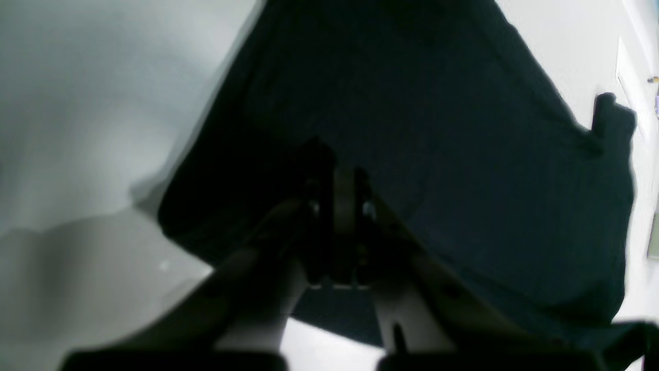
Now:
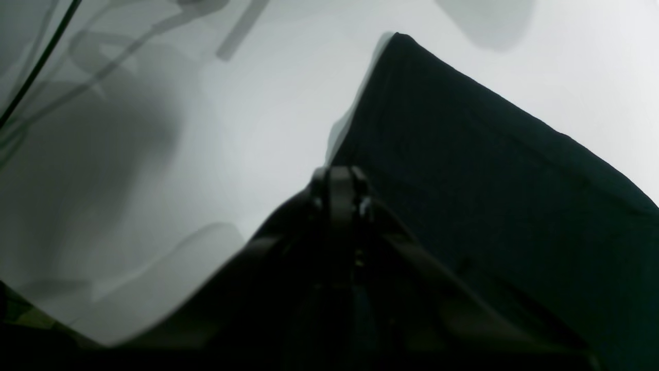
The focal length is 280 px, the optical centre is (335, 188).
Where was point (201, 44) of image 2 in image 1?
out of view
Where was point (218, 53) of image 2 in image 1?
out of view
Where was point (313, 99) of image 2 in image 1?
[106, 120]
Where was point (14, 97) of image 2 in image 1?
out of view
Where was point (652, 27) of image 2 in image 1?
[573, 50]
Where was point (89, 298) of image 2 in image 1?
out of view
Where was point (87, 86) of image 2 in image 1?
out of view
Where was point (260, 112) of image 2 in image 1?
out of view
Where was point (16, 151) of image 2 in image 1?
out of view
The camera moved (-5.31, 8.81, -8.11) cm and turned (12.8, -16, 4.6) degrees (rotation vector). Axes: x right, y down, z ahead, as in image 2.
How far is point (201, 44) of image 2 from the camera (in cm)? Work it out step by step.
In image 1: out of view, so can't triangulate
Depth by eye ≈ 24.5 cm
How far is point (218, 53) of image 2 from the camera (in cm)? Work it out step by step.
In image 1: out of view, so can't triangulate
Depth by eye ≈ 24.5 cm
